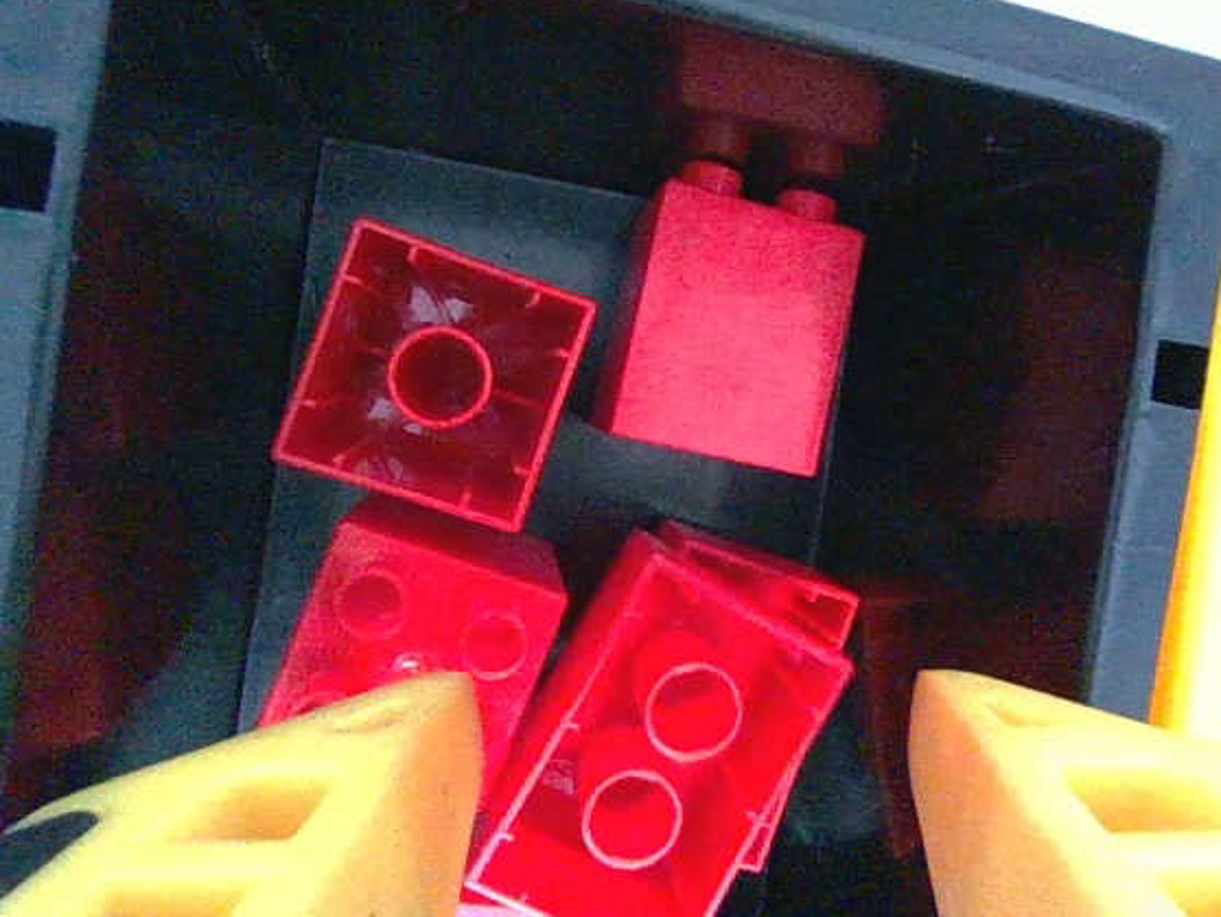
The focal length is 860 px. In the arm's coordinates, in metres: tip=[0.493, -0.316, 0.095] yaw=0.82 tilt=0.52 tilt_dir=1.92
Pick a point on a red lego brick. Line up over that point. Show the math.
Red lego brick: pixel (445, 353)
Going straight down, the gripper lands at: (648, 656)
Offset right in the picture ~ -0.026 m
Offset up in the picture ~ 0.040 m
Picture right, in the arm's axes = (cos(yaw), sin(yaw)) = (cos(0.82), sin(0.82)) = (0.682, 0.731)
Picture up, in the arm's axes = (-sin(yaw), cos(yaw)) = (-0.731, 0.682)
Move = offset right * picture right + offset up * picture up = -0.026 * (0.682, 0.731) + 0.040 * (-0.731, 0.682) = (-0.047, 0.008) m
New position = tip + move = (0.493, -0.316) + (-0.047, 0.008) = (0.446, -0.308) m
Distance to move = sqrt((-0.047)**2 + 0.008**2) = 0.048 m
Lined up already (within 0.02 m)? 0.048 >= 0.02, so no
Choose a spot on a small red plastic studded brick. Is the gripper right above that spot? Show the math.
Small red plastic studded brick: pixel (683, 703)
Going straight down, the gripper lands at: (648, 656)
Offset right in the picture ~ 0.004 m
Offset up in the picture ~ -0.007 m
Picture right, in the arm's axes = (cos(yaw), sin(yaw)) = (cos(0.82), sin(0.82)) = (0.682, 0.731)
Picture up, in the arm's axes = (-sin(yaw), cos(yaw)) = (-0.731, 0.682)
Move = offset right * picture right + offset up * picture up = 0.004 * (0.682, 0.731) + (-0.007) * (-0.731, 0.682) = (0.008, -0.002) m
New position = tip + move = (0.493, -0.316) + (0.008, -0.002) = (0.501, -0.318) m
Distance to move = sqrt(0.008**2 + (-0.002)**2) = 0.008 m
Lined up (within 0.02 m)? 0.008 < 0.02, so yes
